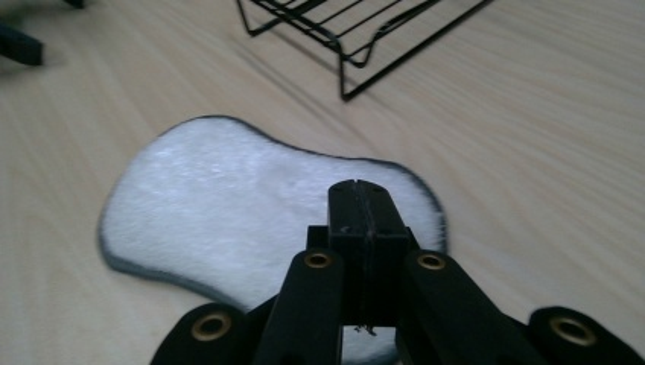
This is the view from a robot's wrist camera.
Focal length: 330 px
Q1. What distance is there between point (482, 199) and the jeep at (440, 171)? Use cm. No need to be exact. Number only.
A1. Not in view.

Q2. I'm wondering how far point (314, 199) is from point (528, 88). Use cm. No need to be exact. Number only.
A2. 15

Q3. What's the distance to point (528, 219) from the camera position? Use cm. No need to be exact. Number only.
A3. 16

Q4. Point to the mat, then give the depth in cm.
A4. (228, 198), 17 centimeters

